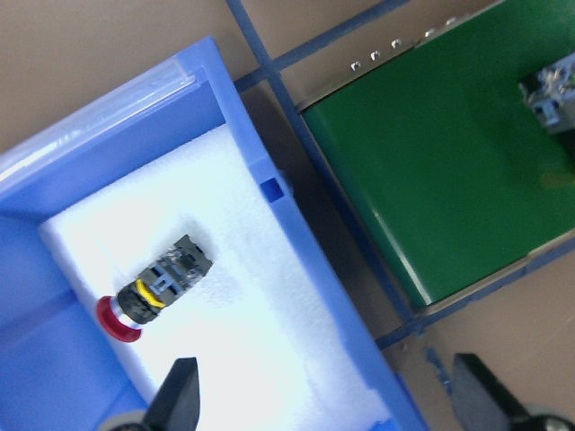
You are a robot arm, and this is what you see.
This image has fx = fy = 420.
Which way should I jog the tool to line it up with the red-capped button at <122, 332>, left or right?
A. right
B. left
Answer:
B
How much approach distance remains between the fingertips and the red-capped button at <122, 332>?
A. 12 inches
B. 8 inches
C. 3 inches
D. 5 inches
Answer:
D
